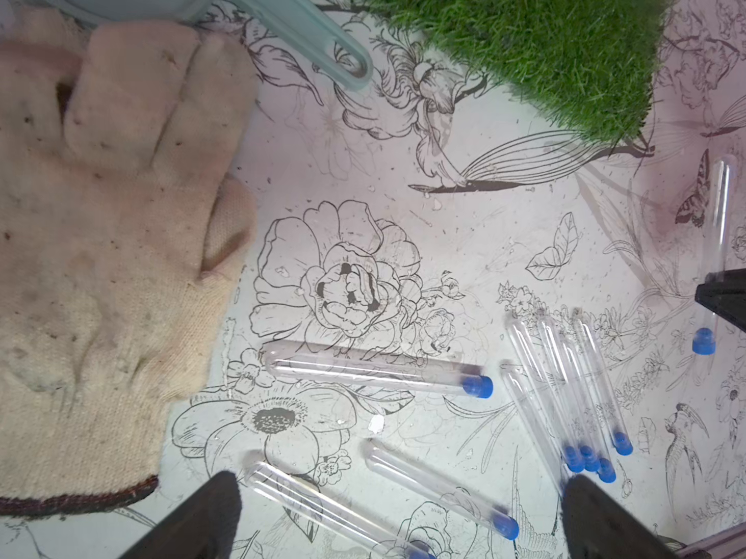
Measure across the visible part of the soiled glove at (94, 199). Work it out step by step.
True size ~ 19.6 cm
Opposite edges: (94, 29), (94, 512)
Size in the image = 512 - 29 = 483 px
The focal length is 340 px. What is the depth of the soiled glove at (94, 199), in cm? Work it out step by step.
Distance = focal length * true size / size in the image = 340 * 19.6 / 483 = 13.8 cm
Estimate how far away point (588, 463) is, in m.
0.327
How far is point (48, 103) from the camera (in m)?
0.131
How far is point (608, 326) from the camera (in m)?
0.333
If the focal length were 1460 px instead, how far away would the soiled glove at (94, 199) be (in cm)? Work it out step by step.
Distance = focal length * true size / size in the image = 1460 * 19.6 / 483 = 59.2 cm
